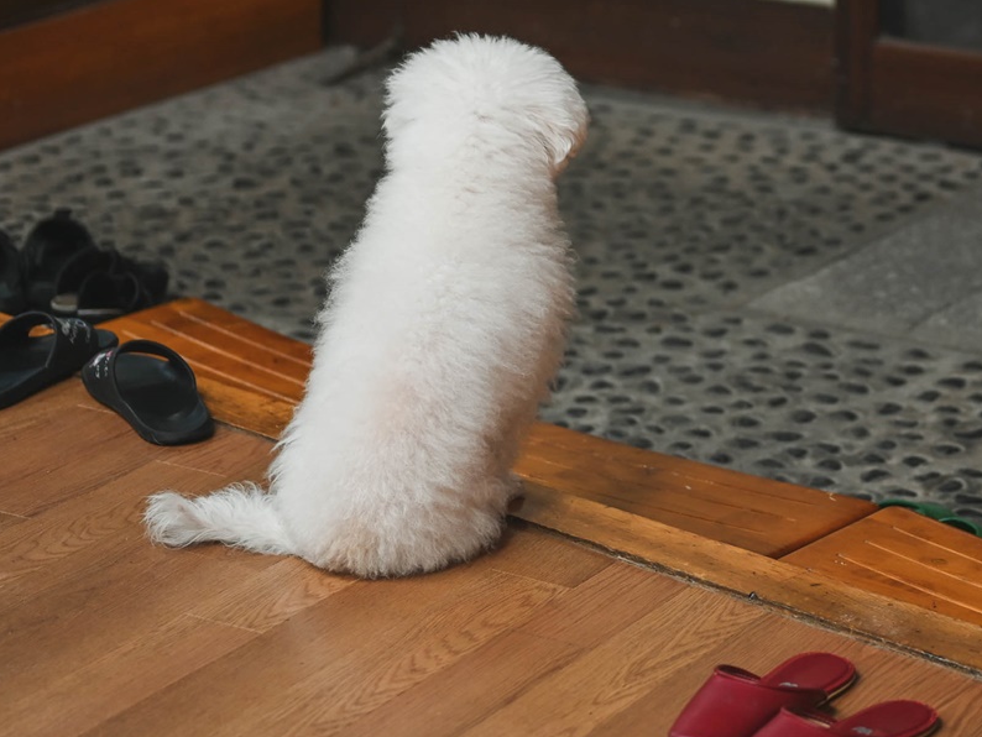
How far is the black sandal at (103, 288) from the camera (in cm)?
370.1
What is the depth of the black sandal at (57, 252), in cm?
377.3
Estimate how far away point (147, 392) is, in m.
2.848
